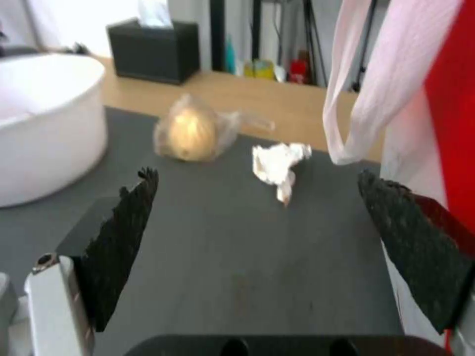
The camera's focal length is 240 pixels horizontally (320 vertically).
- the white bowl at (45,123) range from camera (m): 0.276
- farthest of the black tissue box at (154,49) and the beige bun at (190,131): black tissue box
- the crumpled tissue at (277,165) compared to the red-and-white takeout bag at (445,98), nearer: red-and-white takeout bag
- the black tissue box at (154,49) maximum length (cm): 23.0
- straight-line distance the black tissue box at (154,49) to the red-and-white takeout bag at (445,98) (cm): 60.9
